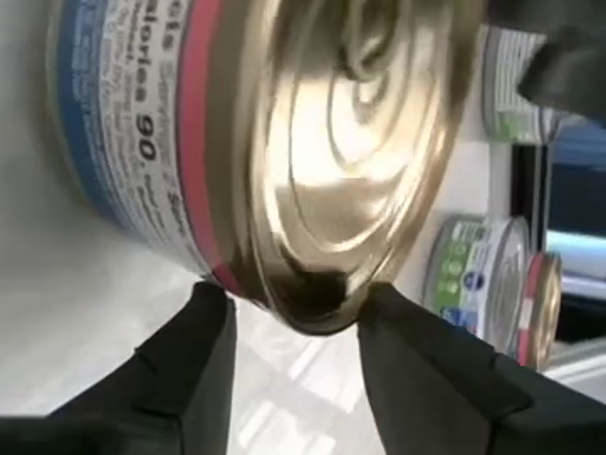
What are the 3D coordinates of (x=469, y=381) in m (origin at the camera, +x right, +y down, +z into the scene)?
(0.020, 0.019, 0.068)

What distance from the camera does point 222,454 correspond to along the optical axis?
88 mm

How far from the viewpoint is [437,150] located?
0.128 m

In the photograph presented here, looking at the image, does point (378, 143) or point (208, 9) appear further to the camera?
point (378, 143)

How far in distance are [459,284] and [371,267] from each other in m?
0.179

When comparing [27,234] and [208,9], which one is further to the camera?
[27,234]

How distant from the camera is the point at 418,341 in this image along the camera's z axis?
0.263ft

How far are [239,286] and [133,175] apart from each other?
2.5 cm

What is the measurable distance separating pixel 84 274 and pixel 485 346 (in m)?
0.076

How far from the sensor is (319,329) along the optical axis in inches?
4.06

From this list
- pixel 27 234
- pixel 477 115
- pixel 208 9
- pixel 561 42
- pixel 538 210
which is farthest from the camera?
pixel 538 210

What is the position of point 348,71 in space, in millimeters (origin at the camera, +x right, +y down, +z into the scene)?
(8, -27, 95)

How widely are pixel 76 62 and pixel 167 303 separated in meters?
0.065

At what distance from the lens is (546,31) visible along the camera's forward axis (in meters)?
0.141

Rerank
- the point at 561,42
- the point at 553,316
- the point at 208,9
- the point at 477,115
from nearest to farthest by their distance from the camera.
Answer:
1. the point at 208,9
2. the point at 561,42
3. the point at 477,115
4. the point at 553,316

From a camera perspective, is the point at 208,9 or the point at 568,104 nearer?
the point at 208,9

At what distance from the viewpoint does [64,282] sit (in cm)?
10.4

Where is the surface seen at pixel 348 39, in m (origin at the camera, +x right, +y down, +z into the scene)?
(0.007, -0.032, 0.092)

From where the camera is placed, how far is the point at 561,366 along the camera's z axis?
1.437 feet

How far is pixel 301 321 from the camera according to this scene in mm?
98

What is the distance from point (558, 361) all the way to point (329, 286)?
0.397 metres

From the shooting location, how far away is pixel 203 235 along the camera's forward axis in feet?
0.279

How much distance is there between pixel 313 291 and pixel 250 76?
4.3cm
